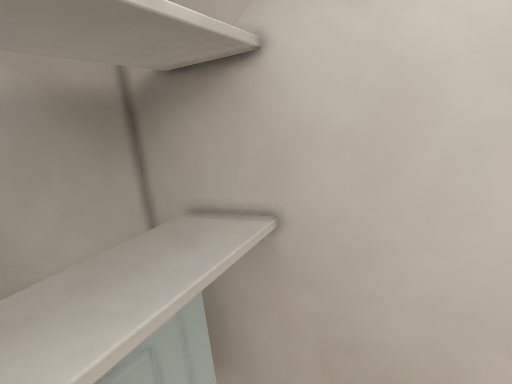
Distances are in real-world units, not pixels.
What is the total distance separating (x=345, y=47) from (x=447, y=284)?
535mm

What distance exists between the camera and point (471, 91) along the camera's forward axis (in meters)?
0.543

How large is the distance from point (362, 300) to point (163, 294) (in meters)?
0.492

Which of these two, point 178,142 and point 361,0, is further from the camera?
point 178,142

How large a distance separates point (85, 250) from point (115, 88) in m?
0.470

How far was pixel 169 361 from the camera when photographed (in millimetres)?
597

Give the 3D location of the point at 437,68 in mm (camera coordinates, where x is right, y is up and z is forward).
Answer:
(331, 225, 557)

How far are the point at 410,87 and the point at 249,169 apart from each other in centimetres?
40.2

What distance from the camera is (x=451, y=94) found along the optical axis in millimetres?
557

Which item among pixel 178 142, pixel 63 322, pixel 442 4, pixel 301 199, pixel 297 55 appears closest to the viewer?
pixel 63 322

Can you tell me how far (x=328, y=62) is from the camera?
2.103 ft

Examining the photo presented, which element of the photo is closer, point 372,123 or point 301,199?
point 372,123

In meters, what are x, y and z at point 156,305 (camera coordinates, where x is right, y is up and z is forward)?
(-0.146, -0.167, 0.450)

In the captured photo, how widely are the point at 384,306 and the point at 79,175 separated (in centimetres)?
83.4

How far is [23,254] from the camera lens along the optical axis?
69.6 cm

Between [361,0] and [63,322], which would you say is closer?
[63,322]

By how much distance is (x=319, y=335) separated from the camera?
825 mm

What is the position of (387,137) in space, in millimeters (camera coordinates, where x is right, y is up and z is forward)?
(269, 111, 625)

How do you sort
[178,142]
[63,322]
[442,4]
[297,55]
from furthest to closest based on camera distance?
[178,142] > [297,55] > [442,4] > [63,322]

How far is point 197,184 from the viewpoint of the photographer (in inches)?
35.05

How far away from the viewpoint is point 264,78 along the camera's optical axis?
715 mm

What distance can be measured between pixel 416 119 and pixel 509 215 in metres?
0.242

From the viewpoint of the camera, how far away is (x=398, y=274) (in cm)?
68.5
